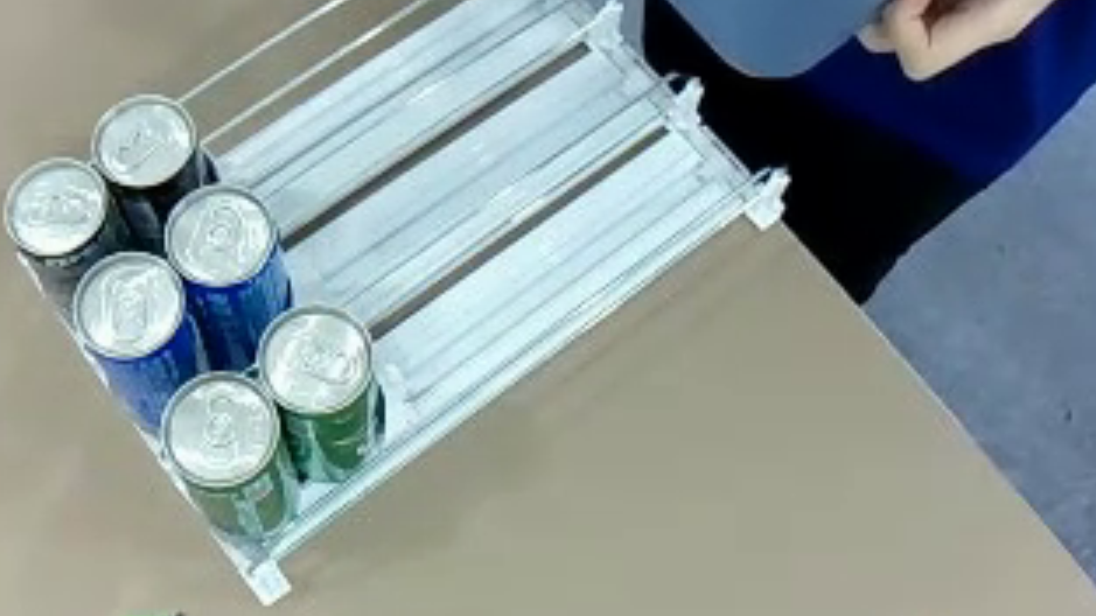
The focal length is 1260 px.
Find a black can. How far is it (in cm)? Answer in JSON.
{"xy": [148, 152], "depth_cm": 59.5}
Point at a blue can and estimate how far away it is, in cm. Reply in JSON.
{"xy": [134, 323], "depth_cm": 54.6}
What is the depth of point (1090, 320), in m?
1.765
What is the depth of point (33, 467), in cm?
65.9
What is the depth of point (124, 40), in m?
0.762
